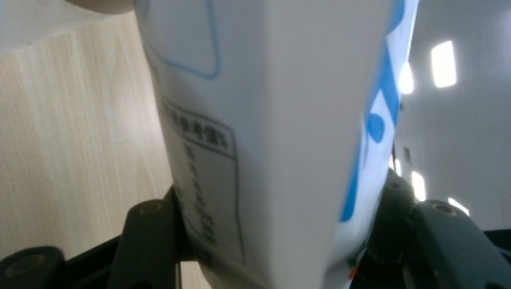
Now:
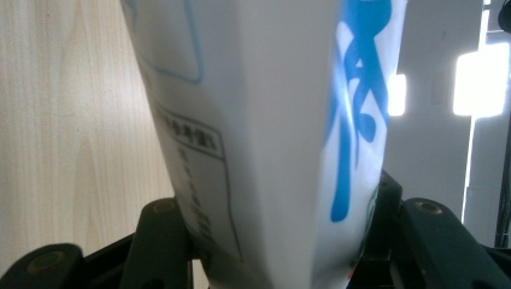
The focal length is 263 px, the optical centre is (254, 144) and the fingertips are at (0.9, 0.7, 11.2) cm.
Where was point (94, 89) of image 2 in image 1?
[141, 115]
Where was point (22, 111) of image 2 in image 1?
[87, 144]
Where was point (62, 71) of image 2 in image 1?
[113, 104]
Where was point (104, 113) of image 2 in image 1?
[153, 135]
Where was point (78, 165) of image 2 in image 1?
[138, 185]
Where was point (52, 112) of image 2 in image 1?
[110, 141]
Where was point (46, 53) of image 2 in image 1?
[99, 91]
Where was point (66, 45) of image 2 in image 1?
[113, 80]
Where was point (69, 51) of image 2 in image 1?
[116, 85]
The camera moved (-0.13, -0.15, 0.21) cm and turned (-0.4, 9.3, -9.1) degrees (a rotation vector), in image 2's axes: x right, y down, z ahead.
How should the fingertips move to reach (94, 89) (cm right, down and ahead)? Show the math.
In image 1: (141, 115)
Lens distortion: small
With the camera's turn undone = (141, 115) rotated by (0.4, -9.3, 9.1) degrees = (93, 88)
Parallax in x = 93 - 94 = -1 px, too small to triangulate
Depth: about 17.8 cm
Right of the camera: about -11.0 cm
Down from the camera: about -3.7 cm
Offset = (right, down, depth) - fingertips = (-11.0, -3.7, 17.8) - (0.9, 0.7, 11.2) = (-11.9, -4.4, 6.6) cm
Would closing now pinch that exact spot? no
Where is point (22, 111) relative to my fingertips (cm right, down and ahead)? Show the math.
In image 1: (87, 144)
Lens distortion: small
With the camera's turn undone = (87, 144) rotated by (0.4, -9.3, 9.1) degrees = (22, 108)
Parallax in y = 108 - 111 = -3 px, too small to triangulate
Depth: about 12.9 cm
Right of the camera = (x - centre x) * depth / focal length = (22 - 254) * 12.9 / 263 = -11.4 cm
Down from the camera = (y - centre y) * depth / focal length = (111 - 144) * 12.9 / 263 = -1.6 cm
Offset = (right, down, depth) - fingertips = (-11.4, -1.6, 12.9) - (0.9, 0.7, 11.2) = (-12.3, -2.3, 1.7) cm
Would closing now pinch that exact spot? no
